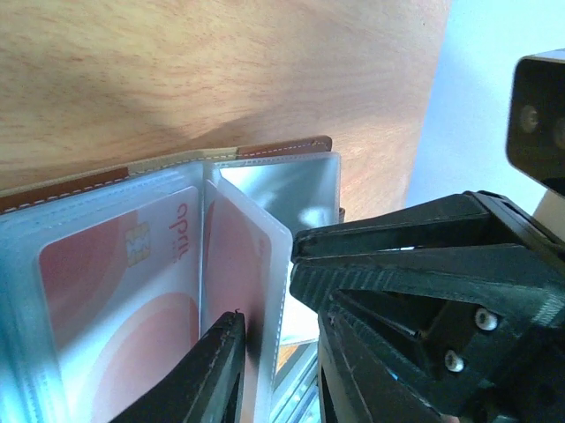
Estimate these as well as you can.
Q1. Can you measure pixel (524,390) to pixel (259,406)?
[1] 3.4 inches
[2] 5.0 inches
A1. [1] 3.4 inches

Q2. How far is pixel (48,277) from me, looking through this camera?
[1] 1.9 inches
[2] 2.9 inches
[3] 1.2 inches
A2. [2] 2.9 inches

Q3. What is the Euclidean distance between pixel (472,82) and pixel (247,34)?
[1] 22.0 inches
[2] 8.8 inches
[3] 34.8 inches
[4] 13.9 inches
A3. [1] 22.0 inches

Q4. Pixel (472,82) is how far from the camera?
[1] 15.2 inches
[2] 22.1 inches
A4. [2] 22.1 inches

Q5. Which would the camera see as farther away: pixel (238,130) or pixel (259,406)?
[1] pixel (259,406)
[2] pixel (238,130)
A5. [2] pixel (238,130)

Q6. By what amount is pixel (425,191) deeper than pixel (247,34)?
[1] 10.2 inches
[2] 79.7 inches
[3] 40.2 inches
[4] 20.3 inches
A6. [4] 20.3 inches

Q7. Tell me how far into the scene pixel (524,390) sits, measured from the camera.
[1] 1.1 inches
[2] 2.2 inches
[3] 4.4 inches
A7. [3] 4.4 inches

